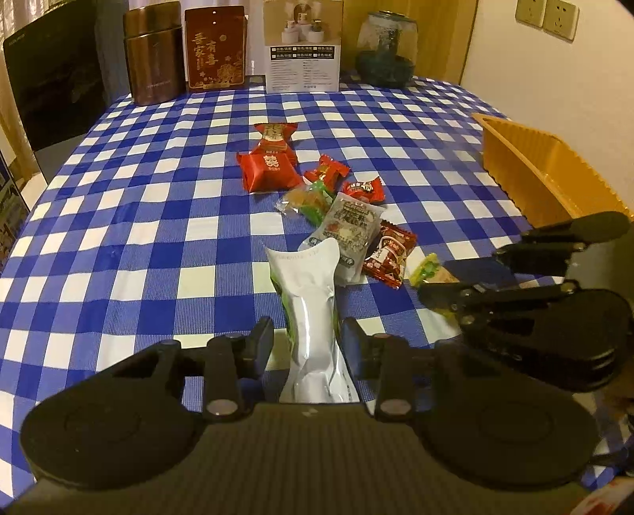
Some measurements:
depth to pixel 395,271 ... 210 mm
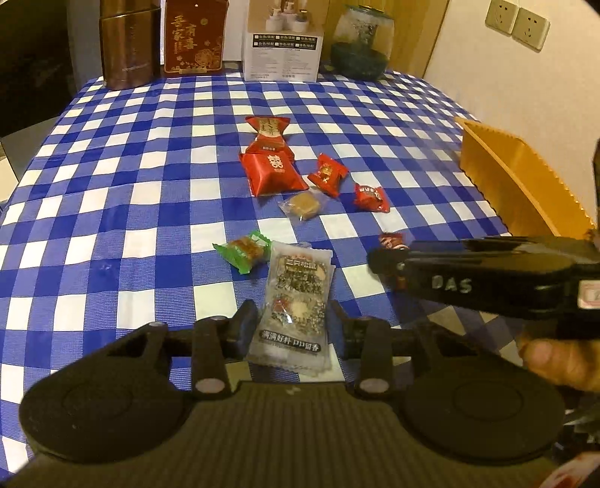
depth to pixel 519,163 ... 361 mm
